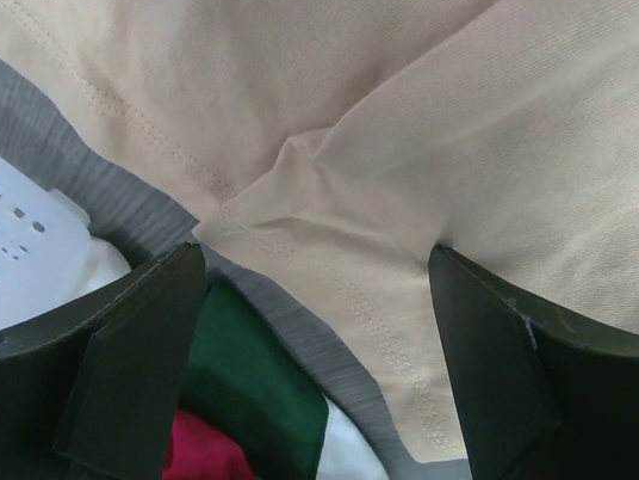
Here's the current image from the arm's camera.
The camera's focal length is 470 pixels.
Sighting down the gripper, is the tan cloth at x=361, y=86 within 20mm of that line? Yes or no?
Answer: No
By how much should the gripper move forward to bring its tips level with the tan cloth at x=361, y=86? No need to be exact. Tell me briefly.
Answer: 22mm or so.
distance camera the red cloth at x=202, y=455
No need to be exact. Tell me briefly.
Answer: The camera is 196mm from the red cloth at x=202, y=455.
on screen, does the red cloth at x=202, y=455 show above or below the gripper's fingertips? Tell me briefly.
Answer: In the shot, the red cloth at x=202, y=455 is below the gripper's fingertips.
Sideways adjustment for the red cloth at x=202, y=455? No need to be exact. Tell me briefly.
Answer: 50mm left, approximately.
